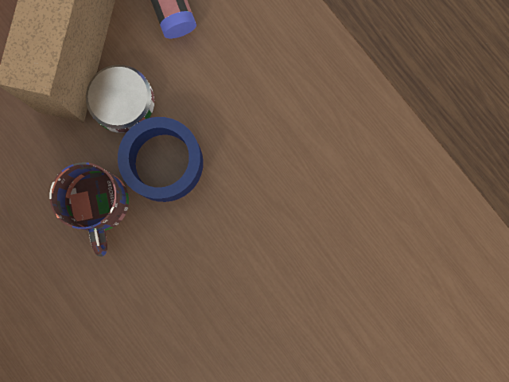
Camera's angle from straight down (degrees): 6 deg
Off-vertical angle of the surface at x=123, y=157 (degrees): 90 deg
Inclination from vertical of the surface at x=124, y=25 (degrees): 90 deg
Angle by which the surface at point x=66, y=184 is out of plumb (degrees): 0 deg
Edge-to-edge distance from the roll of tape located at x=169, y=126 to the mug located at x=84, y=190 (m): 0.008 m
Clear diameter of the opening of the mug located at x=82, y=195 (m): 0.076 m
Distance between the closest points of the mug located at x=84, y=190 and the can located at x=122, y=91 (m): 0.054 m
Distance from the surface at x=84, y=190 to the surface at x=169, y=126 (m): 0.146 m
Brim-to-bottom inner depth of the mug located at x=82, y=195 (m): 0.076 m
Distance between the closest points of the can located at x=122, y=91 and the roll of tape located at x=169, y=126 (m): 0.005 m
